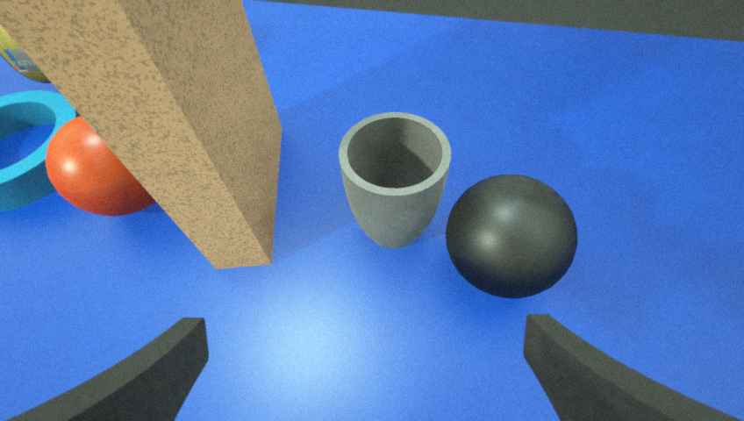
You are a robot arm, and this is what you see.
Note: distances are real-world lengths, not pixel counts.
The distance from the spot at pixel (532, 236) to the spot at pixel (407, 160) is 88 mm.
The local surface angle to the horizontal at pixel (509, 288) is 83°.
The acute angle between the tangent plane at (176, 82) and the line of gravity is 0°.
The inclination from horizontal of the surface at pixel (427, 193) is 90°.
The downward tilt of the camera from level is 56°.
